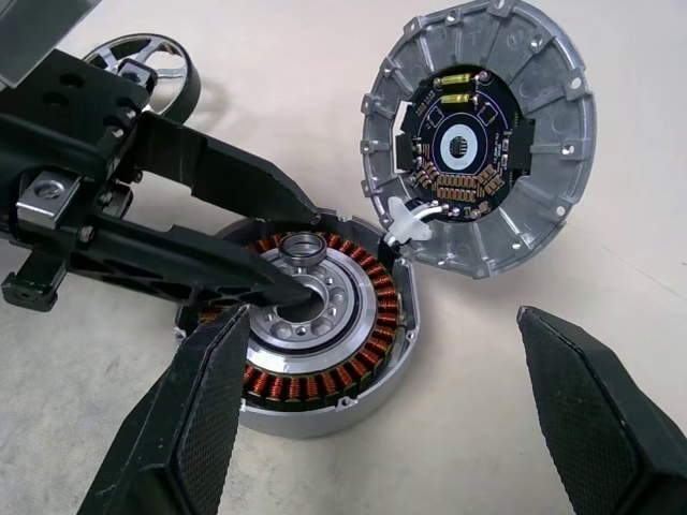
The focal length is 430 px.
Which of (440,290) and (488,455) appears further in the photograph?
(440,290)

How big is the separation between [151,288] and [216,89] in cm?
20.6

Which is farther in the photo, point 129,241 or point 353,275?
point 353,275

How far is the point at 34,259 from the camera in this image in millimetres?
113

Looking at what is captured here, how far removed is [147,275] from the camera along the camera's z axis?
12.1 cm

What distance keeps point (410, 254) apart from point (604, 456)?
9.6cm

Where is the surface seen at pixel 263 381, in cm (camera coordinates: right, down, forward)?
(-2.4, 4.0, 13.3)

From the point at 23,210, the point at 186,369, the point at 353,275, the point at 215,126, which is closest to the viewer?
the point at 186,369

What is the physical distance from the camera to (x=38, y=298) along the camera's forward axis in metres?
0.112

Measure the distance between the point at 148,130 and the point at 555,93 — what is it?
0.124 m

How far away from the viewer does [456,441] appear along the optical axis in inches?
5.58

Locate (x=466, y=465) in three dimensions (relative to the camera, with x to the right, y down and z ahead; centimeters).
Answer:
(4.2, 6.9, 13.7)

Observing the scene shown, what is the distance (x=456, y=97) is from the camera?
13.2 cm

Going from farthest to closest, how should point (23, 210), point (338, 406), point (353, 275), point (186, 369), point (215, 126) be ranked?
point (215, 126) > point (353, 275) > point (338, 406) > point (23, 210) > point (186, 369)

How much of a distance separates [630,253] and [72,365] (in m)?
0.248

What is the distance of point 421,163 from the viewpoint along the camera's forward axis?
0.493ft

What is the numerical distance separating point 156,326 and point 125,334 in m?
0.012

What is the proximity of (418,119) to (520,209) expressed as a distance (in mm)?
50

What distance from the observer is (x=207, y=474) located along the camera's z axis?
69mm

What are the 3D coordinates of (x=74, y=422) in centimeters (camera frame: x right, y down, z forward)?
(-9.1, 5.7, 14.3)

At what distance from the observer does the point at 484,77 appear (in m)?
0.123

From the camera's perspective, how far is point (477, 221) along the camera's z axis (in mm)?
134

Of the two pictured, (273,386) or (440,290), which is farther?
(440,290)
